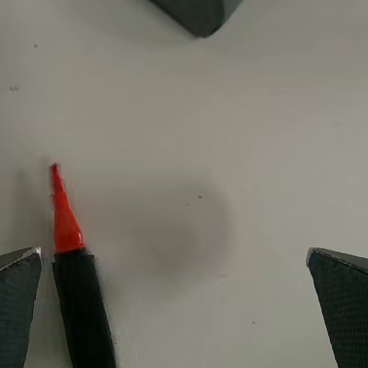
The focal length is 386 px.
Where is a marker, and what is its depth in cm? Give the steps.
Pixel: (83, 314)
Opposite edges: (62, 317), (105, 308)
Span in the image = √((105 - 62)² + (317 - 308)²) = 44 px
True span ≈ 1.3 cm
Depth = focal length × true span / span in the image = 386 × 1.3 / 44 = 11.4 cm
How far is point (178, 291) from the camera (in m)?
0.13
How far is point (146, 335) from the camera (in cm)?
12.7
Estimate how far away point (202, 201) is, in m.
0.14
